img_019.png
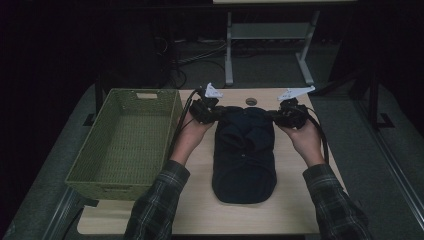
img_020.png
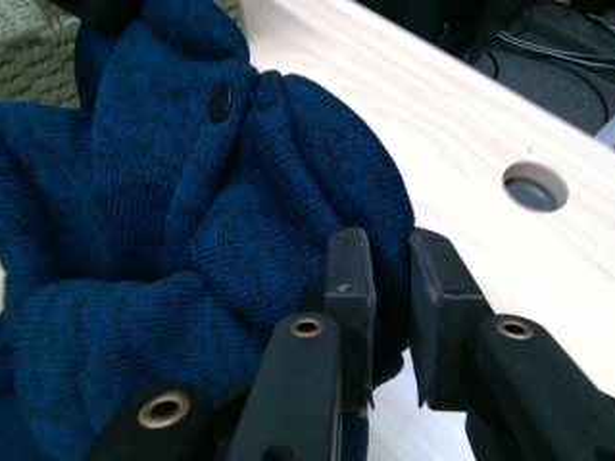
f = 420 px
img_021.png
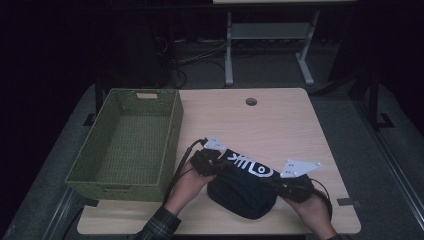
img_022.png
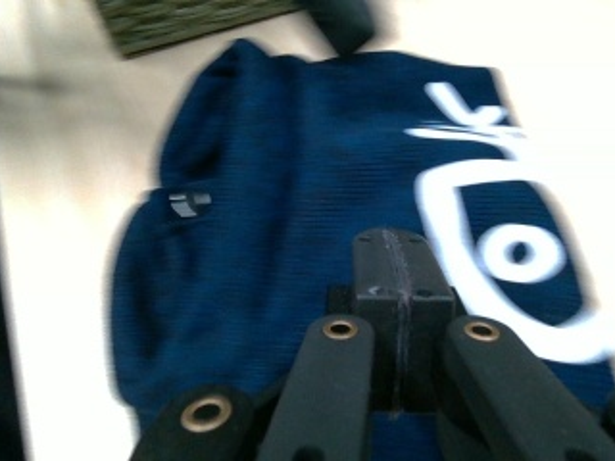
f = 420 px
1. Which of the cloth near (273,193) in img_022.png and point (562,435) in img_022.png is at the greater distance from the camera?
The cloth near (273,193) in img_022.png
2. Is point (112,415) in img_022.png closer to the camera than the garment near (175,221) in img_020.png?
No
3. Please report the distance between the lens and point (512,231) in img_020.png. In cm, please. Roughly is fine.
About 28 centimetres
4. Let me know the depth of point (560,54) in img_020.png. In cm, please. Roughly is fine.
About 154 centimetres
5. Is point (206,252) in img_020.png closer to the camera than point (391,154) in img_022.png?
Yes
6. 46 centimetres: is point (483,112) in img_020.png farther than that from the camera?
No
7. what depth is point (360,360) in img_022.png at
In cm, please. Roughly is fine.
About 6 centimetres
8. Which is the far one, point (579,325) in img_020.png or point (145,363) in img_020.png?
Point (579,325) in img_020.png
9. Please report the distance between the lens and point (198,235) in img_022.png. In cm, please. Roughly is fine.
About 20 centimetres
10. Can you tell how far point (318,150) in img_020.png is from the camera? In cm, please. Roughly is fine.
About 10 centimetres
